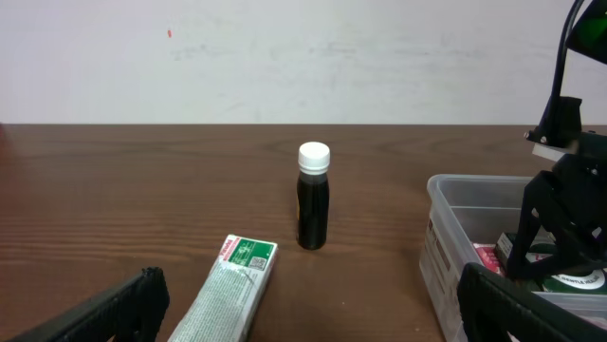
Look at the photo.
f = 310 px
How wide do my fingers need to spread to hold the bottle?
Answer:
3.1 centimeters
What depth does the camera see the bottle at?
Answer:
28.7 centimeters
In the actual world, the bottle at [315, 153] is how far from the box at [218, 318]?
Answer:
15.8 centimeters
